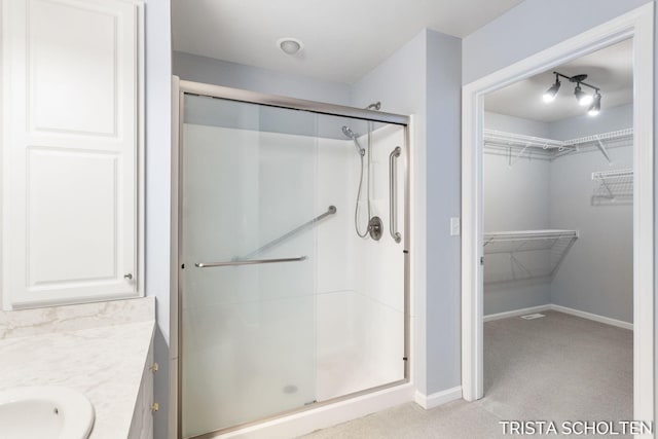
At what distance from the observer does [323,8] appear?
1916mm

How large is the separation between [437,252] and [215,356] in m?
1.47

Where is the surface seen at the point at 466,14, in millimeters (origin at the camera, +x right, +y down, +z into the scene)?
(816, -1216, 1969)

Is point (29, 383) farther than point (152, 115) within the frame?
No

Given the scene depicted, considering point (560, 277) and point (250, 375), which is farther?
point (560, 277)

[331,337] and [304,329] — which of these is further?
[331,337]

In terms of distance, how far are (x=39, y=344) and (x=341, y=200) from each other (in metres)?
1.88

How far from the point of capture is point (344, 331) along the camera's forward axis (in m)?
2.64

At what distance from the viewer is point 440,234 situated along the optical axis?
2160mm

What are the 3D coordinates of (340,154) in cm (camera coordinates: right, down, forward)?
(9, -51, 262)

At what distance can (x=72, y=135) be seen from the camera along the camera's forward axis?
1.33 m

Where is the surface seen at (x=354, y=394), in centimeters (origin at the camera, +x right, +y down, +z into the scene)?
(16, 108, 205)

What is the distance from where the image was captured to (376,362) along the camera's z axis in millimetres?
2479

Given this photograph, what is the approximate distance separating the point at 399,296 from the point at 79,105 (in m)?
2.05

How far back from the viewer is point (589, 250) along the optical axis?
3912 millimetres

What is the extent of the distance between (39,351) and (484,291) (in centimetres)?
391

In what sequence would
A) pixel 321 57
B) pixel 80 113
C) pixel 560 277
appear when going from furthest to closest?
pixel 560 277, pixel 321 57, pixel 80 113

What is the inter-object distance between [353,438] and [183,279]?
1.26 metres

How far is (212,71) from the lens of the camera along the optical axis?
2557mm

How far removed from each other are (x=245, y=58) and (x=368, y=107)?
1025 millimetres

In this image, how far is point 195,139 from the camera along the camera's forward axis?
173 centimetres

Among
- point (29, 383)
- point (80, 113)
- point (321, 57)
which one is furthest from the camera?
point (321, 57)

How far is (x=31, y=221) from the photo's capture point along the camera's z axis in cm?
129
